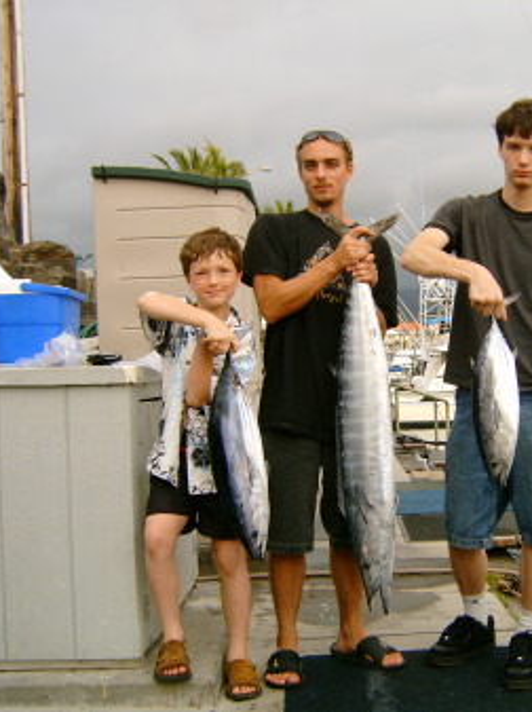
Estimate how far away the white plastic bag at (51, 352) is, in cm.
303.9
